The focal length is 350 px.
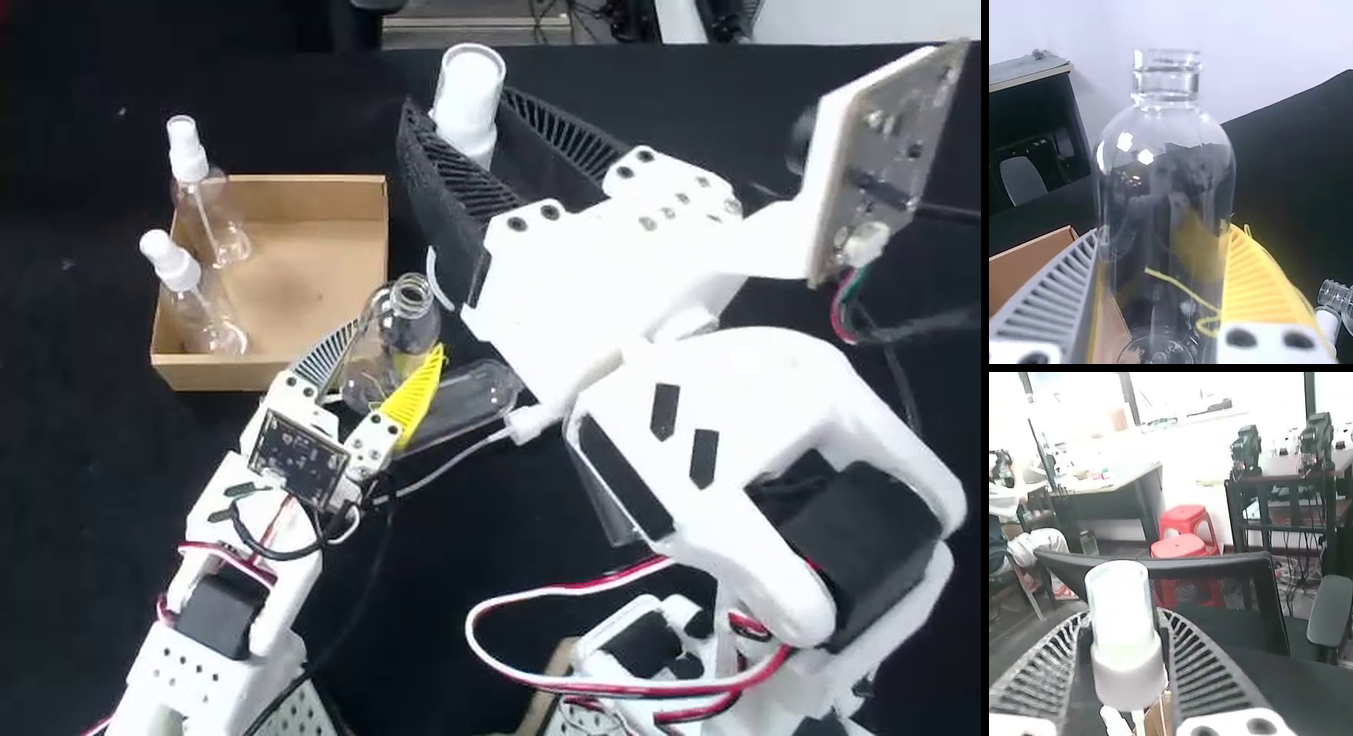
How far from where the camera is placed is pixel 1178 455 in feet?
6.889

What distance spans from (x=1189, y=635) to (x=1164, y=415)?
2.144 metres

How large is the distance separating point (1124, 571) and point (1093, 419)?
8.164 ft

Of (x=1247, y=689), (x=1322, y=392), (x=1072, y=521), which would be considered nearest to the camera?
(x=1247, y=689)

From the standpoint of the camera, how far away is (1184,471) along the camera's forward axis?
2.119 m

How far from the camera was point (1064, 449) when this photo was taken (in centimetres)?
256.1

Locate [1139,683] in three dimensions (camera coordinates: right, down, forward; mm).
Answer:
(-10, 42, 116)

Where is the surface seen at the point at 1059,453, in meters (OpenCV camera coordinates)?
(-0.793, -0.722, 2.480)

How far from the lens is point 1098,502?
2.282m

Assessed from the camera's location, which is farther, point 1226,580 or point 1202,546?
point 1202,546

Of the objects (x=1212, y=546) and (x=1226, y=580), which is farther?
(x=1212, y=546)

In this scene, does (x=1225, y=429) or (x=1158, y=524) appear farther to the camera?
(x=1158, y=524)

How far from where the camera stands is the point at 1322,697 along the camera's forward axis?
485 millimetres

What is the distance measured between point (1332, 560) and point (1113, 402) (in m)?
1.695

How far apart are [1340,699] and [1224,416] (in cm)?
166.6

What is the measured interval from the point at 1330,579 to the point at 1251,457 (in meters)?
0.494

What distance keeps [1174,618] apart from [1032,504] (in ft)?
6.982

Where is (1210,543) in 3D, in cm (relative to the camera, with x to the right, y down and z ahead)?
(23.5, -6.0, 211.7)

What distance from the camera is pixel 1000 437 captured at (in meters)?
2.503

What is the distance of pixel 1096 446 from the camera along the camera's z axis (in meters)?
2.434

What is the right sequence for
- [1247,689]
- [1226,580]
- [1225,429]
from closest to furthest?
1. [1247,689]
2. [1226,580]
3. [1225,429]

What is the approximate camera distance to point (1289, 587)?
1.730m

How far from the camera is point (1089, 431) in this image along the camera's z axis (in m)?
2.428
